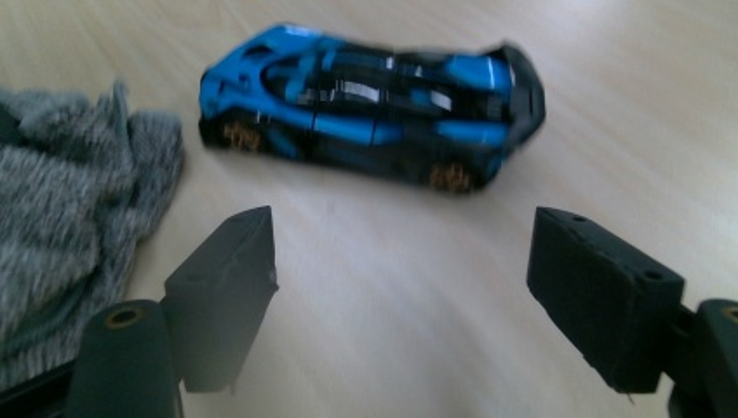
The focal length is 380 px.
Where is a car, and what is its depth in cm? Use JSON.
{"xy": [418, 117], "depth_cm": 15.1}
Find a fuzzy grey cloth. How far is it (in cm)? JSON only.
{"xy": [91, 168], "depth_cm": 12.8}
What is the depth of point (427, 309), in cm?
13.7
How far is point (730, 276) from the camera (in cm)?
14.9
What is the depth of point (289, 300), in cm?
13.7
